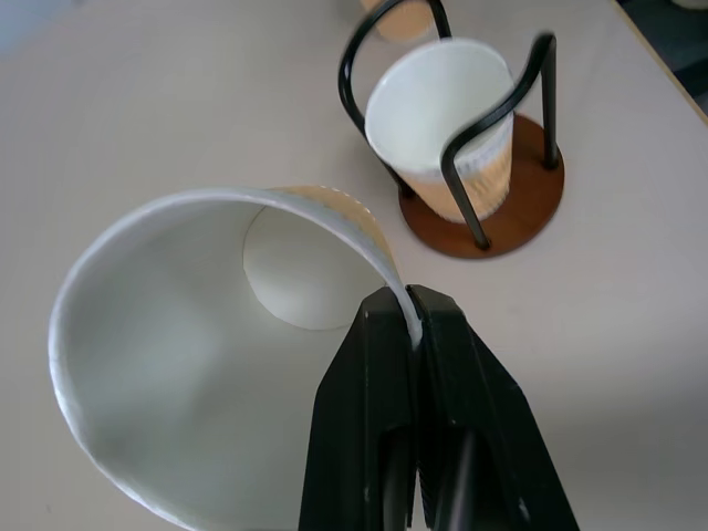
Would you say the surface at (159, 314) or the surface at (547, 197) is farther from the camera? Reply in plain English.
Out of the surface at (159, 314) and the surface at (547, 197), the one further from the camera is the surface at (547, 197).

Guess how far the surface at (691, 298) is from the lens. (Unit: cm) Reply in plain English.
The camera depth at the surface at (691, 298) is 22.0 centimeters.

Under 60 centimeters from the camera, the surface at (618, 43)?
Yes

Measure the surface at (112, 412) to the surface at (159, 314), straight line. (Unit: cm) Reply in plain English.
The real-world distance between the surface at (112, 412) and the surface at (159, 314) is approximately 2.9 centimeters.

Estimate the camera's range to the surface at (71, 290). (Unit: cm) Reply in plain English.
The estimated depth of the surface at (71, 290) from the camera is 7.3 centimeters.

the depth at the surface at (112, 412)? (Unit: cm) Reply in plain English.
From the viewpoint of this photo, the surface at (112, 412) is 8.5 centimeters away.

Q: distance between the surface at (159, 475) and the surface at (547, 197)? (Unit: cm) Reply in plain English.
Measured in 3D, the distance from the surface at (159, 475) to the surface at (547, 197) is 24.0 centimeters.

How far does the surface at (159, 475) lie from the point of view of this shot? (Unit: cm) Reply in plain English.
The picture puts the surface at (159, 475) at a depth of 8.6 centimeters.

